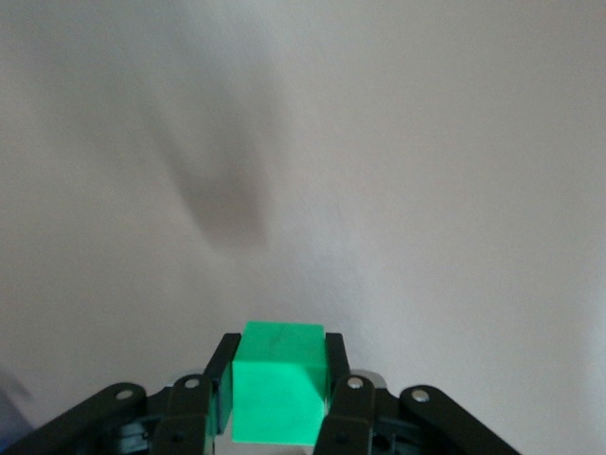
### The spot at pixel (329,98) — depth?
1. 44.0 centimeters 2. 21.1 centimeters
2

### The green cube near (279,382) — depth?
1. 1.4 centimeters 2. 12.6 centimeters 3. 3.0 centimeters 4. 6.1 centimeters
2

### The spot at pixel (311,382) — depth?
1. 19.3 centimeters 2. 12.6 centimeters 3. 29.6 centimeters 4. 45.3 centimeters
2

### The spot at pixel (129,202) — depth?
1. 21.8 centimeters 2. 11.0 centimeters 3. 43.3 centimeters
1

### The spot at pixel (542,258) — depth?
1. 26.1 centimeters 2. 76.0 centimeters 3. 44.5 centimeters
1

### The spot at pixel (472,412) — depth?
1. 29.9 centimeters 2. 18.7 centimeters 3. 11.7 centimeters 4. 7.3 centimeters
1

